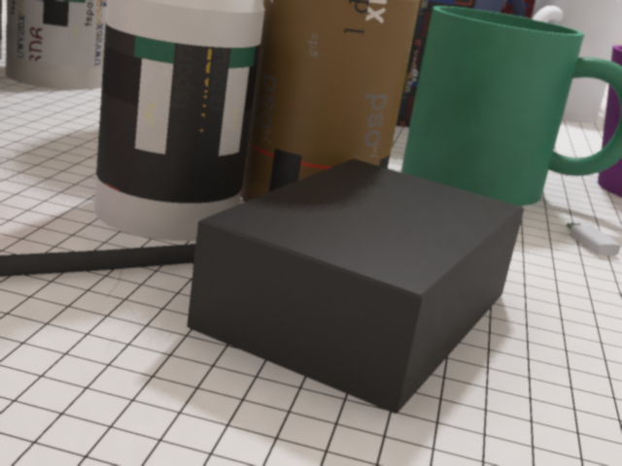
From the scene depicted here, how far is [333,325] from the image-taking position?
0.22m

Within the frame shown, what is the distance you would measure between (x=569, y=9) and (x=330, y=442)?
0.52 m

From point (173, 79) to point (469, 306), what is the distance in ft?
0.41

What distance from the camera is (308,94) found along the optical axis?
0.31 m

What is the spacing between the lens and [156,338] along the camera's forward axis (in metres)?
0.24

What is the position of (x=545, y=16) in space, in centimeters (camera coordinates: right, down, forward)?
(17.4, -16.1, 61.7)

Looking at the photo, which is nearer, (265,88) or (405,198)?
(405,198)

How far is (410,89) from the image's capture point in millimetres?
539

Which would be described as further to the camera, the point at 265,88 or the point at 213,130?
the point at 265,88

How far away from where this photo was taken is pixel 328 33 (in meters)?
0.30

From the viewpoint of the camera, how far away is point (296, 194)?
0.880 feet

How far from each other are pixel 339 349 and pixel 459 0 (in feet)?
1.17

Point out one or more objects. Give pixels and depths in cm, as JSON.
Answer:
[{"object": "plug", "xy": [594, 239], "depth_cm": 36.7}]

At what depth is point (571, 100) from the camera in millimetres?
650

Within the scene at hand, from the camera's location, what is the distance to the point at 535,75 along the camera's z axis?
1.284 feet

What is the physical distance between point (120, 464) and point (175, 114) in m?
0.14

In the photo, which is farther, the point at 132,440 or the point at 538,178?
the point at 538,178

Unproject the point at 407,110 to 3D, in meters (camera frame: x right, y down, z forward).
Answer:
(0.063, -0.080, 0.543)
